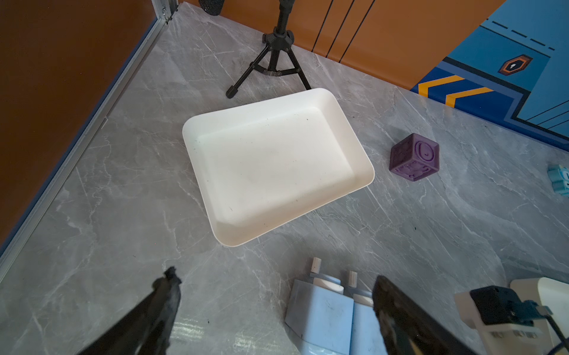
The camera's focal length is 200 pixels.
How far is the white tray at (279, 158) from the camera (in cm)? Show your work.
Actual size ~ 19.1 cm
Edges: (261, 101), (298, 216)
Apparent size = sqrt((298 - 261)**2 + (216 - 101)**2) = 121 px
Depth = focal length * actual size / apparent size = 200 * 19.1 / 121 = 31.6 cm
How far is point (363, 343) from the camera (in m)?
0.209
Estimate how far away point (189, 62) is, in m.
0.378
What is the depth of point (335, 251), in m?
0.316
